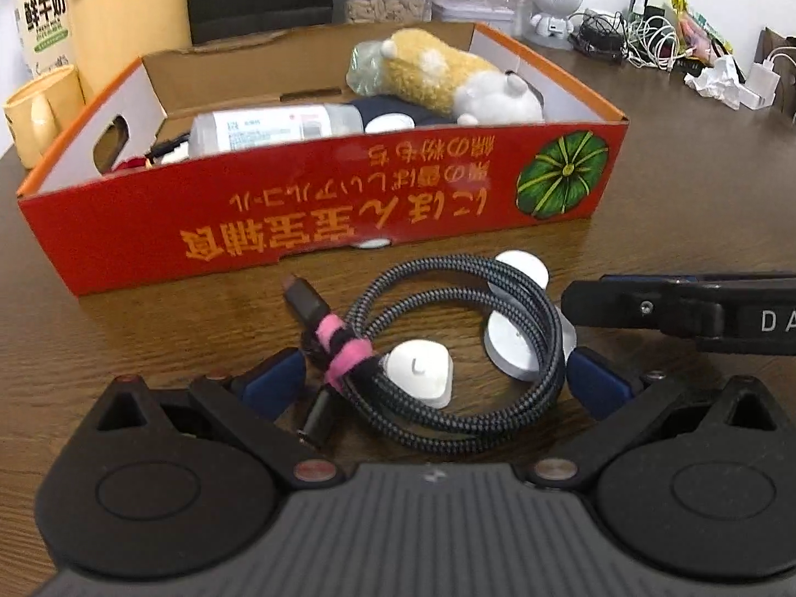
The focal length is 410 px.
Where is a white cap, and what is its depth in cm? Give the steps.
Position in the image: (419, 367)
Edge pixels: (391, 352), (451, 383)
Span in the image = sqrt((451 - 391)^2 + (383 - 352)^2) = 68 px
Actual span ≈ 2.7 cm
Depth = focal length * actual span / span in the image = 410 * 2.7 / 68 = 16.3 cm
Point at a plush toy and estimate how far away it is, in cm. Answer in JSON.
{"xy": [426, 71], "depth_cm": 26.4}
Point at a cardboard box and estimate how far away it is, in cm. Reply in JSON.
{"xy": [233, 211], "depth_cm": 16.5}
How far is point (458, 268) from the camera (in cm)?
18.8
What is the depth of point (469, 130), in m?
0.17
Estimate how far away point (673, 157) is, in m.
0.34
